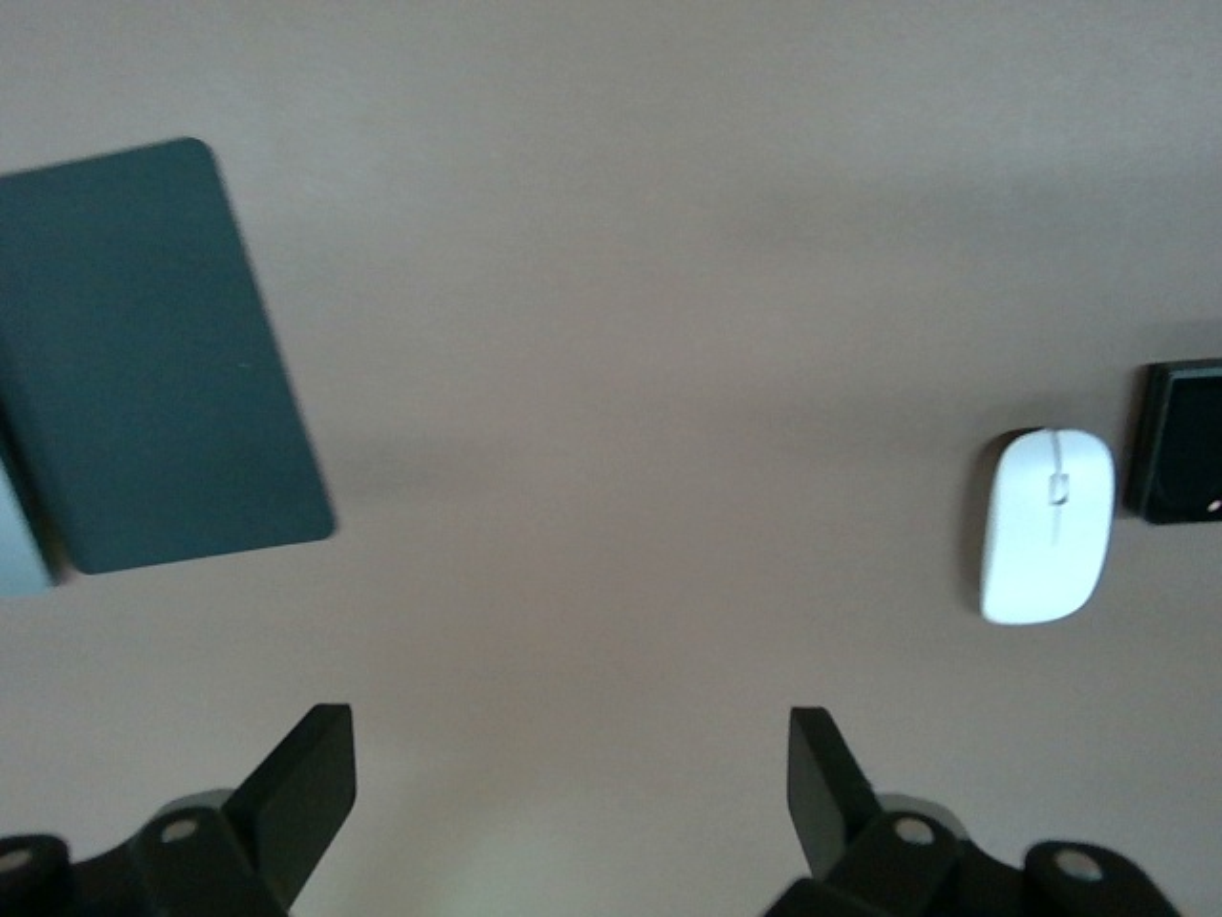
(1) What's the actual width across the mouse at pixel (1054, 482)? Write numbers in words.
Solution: six centimetres
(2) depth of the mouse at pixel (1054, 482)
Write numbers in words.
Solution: thirty-seven centimetres
